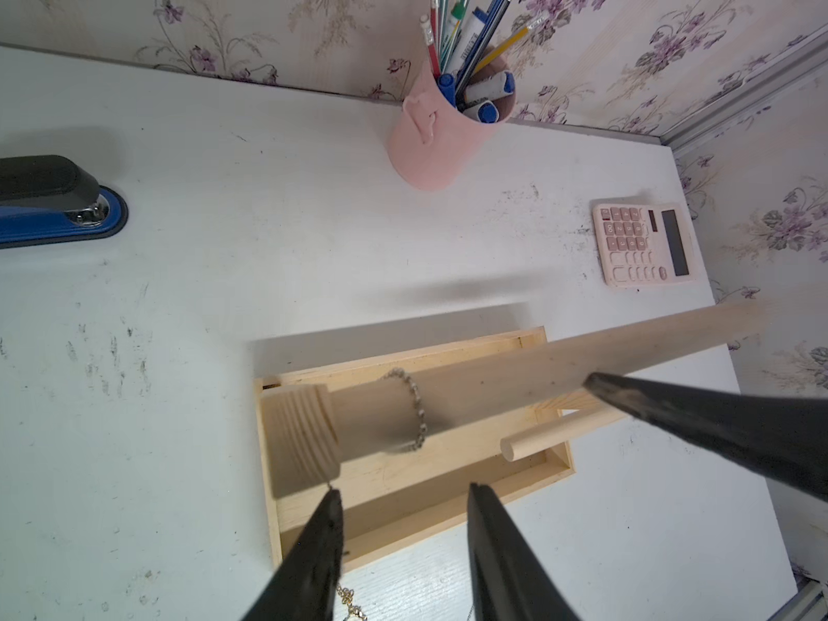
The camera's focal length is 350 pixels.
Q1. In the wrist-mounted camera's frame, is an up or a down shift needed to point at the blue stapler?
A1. Up

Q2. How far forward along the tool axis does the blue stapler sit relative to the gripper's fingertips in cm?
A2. Approx. 16.7 cm

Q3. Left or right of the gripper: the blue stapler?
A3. Left

